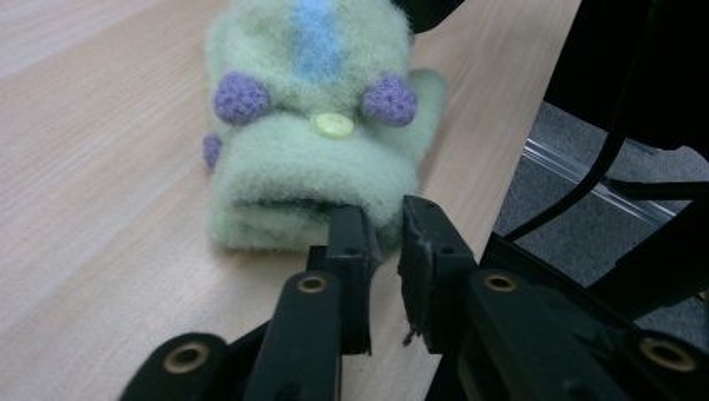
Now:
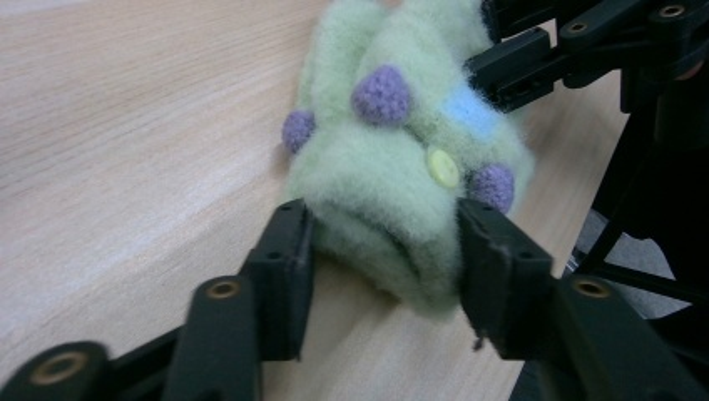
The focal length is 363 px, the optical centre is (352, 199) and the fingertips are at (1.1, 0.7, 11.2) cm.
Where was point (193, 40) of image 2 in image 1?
[115, 76]
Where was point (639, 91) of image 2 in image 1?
out of view
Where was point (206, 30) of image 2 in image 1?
[126, 65]
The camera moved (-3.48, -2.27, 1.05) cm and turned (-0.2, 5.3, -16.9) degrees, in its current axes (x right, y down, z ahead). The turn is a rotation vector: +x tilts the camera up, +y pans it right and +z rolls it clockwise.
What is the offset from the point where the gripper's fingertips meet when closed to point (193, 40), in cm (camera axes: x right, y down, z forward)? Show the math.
Same point in image 1: (115, 76)
Lens distortion: small
Corrected for the turn = (115, 76) rotated by (0.2, -5.3, 16.9) degrees = (115, -6)
Shift in x = 115 - 193 = -78 px
Pixels from centre = 115 - 352 = -237 px
Depth = (focal length × move right - pixels from centre × move ahead) / shift = (363 × (-3.48) - (-237) × 1.05) / (-78) = (-1263.24 - (-248.85)) / (-78) = -1014.39 / (-78) = 13.0 cm
Right of the camera = (x - centre x) × depth / focal length = (193 - 352) × 13.0 / 363 = -5.7 cm
Down from the camera = (y - centre y) × depth / focal length = (40 - 199) × 13.0 / 363 = -5.7 cm
From the fingertips = (right, down, depth) - fingertips = (-5.7, -5.7, 13.0) - (1.1, 0.7, 11.2) = (-6.8, -6.4, 1.8) cm
Is that point where the fingertips would close? no
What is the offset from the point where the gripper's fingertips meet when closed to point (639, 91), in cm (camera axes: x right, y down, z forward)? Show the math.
Same point in image 1: out of view, so can't triangulate
Depth by eye ≈ 14.2 cm
Right of the camera ≈ 11.4 cm
Down from the camera ≈ -4.3 cm
From the fingertips = (right, down, depth) - fingertips = (11.4, -4.3, 14.2) - (1.1, 0.7, 11.2) = (10.3, -5.0, 3.0) cm
Is that point where the fingertips would close? no
